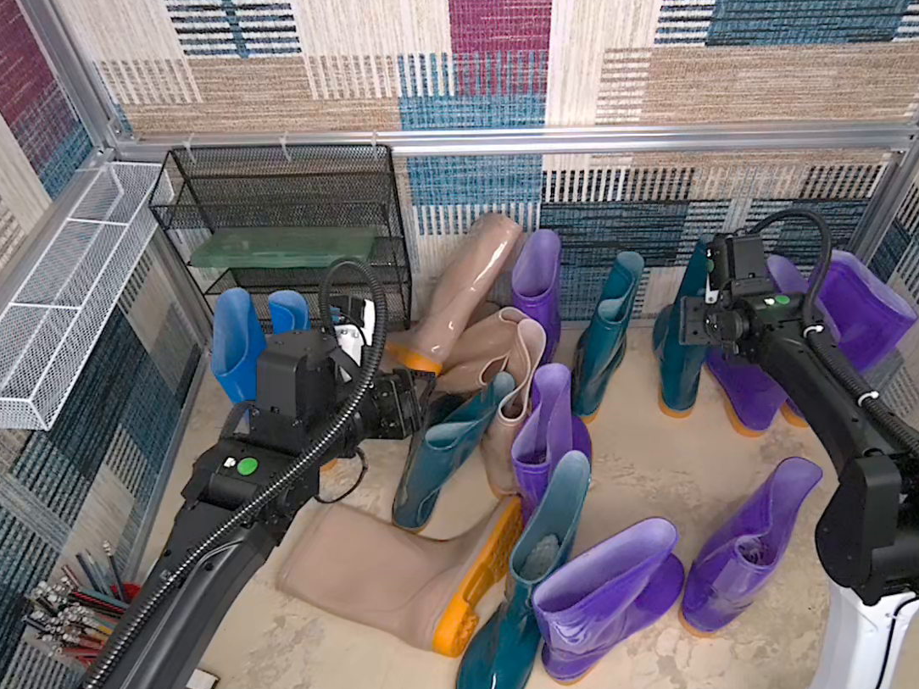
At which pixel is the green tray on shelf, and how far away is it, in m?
(221, 247), 1.005 m
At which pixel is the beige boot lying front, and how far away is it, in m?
(413, 590), 0.861 m
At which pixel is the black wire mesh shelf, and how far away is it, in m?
(324, 225), 1.097 m
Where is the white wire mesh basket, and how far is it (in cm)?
(20, 375), 71.3 cm
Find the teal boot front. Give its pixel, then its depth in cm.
(499, 662), 79.2 cm
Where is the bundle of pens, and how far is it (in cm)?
(58, 609), 72.7 cm
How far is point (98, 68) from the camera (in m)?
0.88
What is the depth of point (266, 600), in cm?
90.0
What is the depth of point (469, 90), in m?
0.92
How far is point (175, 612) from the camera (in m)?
0.43
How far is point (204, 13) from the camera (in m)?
0.83
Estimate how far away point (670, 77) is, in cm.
90.9
